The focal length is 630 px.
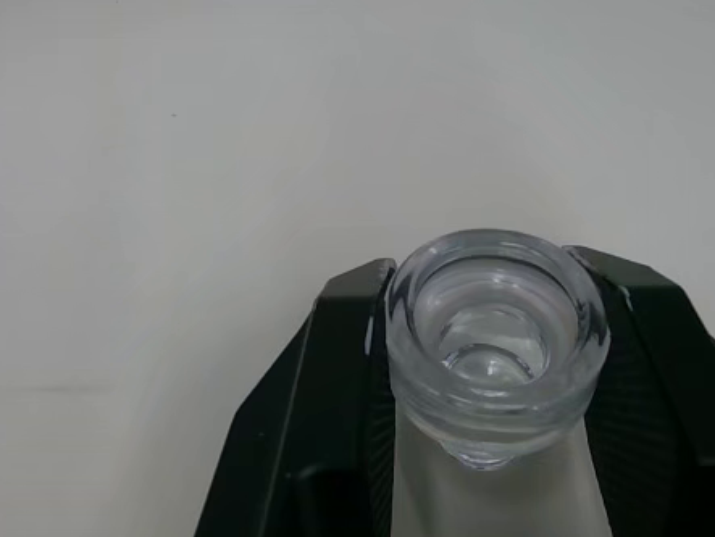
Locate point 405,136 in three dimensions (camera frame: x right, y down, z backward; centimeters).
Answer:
(1.2, -3.2, -15.0)

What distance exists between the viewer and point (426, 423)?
0.267 feet

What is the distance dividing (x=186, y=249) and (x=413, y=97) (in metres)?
0.069

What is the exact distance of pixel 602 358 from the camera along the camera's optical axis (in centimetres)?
7.2

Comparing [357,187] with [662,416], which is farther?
[357,187]

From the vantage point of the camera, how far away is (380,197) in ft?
0.451

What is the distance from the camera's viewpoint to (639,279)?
0.077m

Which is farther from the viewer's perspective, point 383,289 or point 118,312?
point 118,312

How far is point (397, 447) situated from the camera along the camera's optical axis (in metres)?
0.099

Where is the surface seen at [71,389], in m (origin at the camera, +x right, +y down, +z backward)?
(-0.048, 0.020, -0.113)

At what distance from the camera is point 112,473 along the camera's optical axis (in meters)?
0.103

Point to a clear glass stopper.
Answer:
(499, 326)

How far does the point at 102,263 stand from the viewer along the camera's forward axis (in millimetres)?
130

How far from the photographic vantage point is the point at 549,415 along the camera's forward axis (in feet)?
0.241

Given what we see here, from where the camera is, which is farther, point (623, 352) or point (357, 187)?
point (357, 187)

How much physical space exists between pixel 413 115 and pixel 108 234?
74 mm

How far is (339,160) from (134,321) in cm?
5.6

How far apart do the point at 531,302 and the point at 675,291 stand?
18 mm
